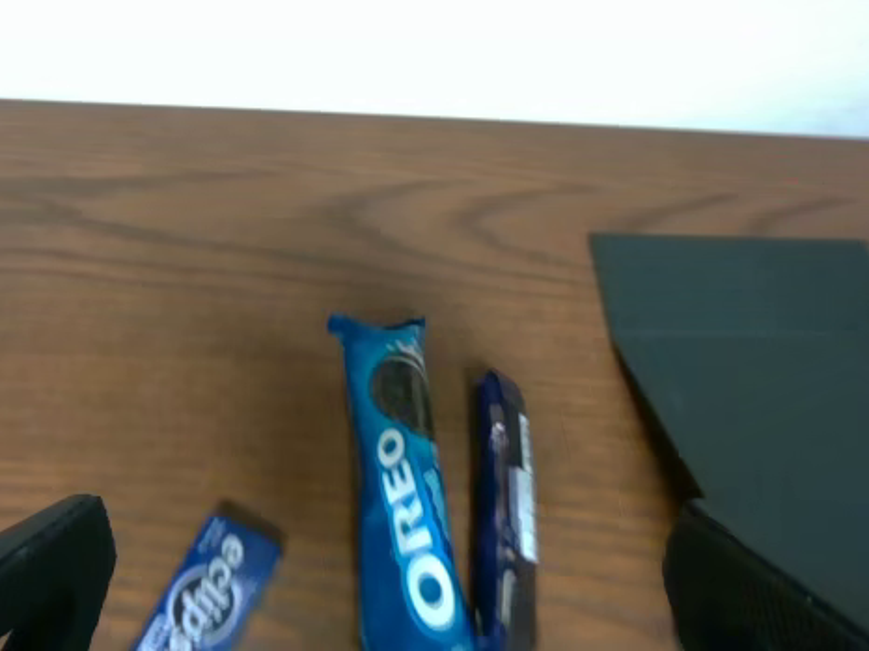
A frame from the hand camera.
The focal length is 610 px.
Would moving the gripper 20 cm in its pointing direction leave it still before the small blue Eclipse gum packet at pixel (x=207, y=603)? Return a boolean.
false
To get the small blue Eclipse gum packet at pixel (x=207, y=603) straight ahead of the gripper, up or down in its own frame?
The gripper should go down.
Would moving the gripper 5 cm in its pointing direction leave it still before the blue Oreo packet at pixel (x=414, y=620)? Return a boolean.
true
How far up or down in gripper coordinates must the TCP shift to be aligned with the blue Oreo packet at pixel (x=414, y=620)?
The gripper should go 15.2 cm down.
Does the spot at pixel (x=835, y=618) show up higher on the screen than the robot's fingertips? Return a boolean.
False.
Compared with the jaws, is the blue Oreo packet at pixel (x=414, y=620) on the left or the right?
Right, I think.
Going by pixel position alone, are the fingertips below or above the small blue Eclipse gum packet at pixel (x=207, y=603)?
In the camera image, the fingertips are above the small blue Eclipse gum packet at pixel (x=207, y=603).
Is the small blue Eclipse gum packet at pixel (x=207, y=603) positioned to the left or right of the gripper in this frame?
My answer: left.
